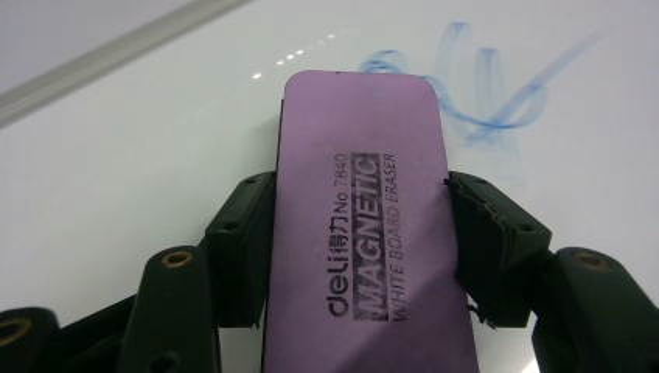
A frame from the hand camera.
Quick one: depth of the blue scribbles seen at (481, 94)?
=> 14 cm
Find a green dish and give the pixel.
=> No green dish visible
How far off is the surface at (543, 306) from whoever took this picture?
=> 6 cm
